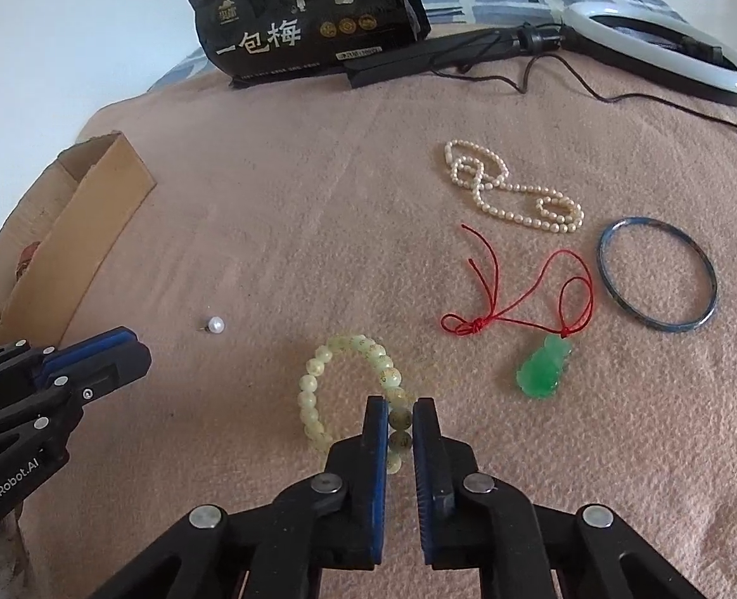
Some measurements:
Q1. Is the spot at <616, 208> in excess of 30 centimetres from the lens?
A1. no

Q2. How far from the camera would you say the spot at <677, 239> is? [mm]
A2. 159 millimetres

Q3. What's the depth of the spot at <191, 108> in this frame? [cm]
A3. 39.7 centimetres

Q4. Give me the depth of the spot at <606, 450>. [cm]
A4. 12.1 centimetres

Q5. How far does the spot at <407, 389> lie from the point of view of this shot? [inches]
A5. 6.1 inches

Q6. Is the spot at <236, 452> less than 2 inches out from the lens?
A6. no

